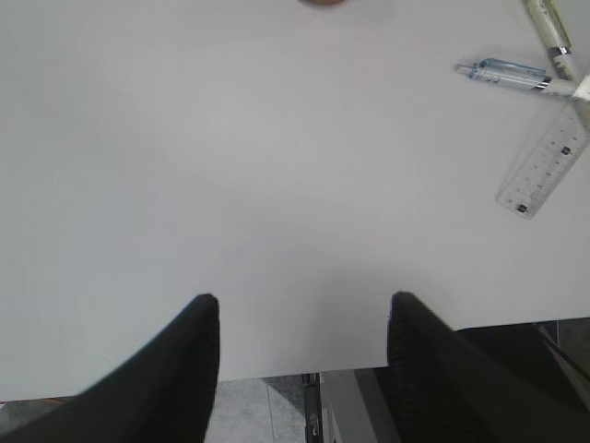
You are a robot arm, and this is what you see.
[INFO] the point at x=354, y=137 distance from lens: 13.3 in
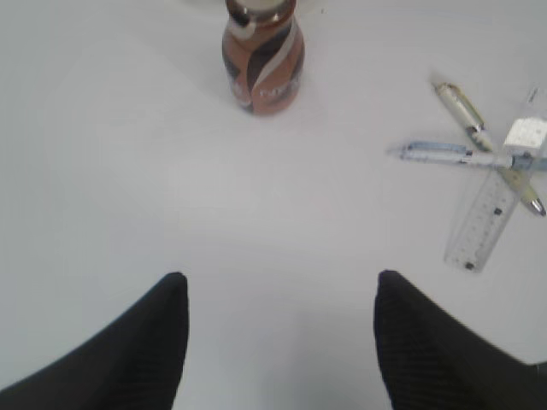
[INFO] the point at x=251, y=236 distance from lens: 13.7 in
